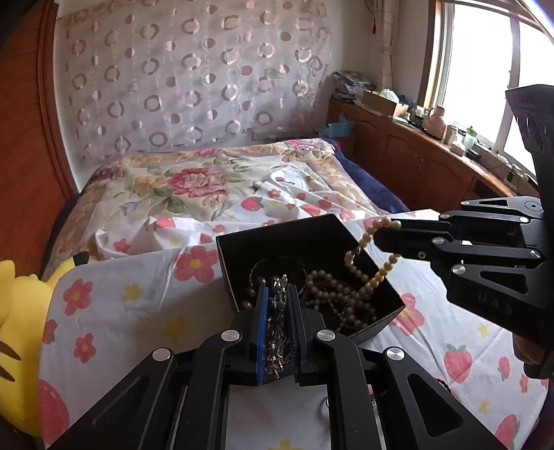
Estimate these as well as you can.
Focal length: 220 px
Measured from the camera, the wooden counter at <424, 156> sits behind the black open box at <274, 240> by 36.8 in.
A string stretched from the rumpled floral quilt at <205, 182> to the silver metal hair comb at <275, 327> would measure 35.0 in.
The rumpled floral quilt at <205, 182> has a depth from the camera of 35.9 in.
